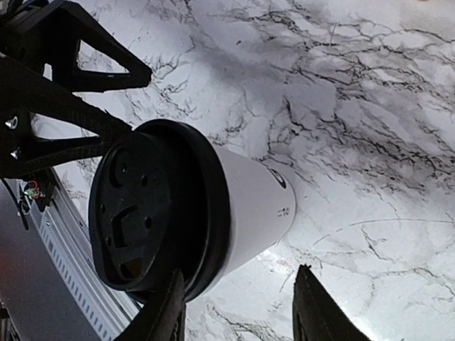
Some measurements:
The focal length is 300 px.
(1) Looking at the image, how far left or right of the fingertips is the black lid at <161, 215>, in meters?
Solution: Left 0.029 m.
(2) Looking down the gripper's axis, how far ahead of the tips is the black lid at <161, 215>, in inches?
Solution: Approximately 0.8 in.
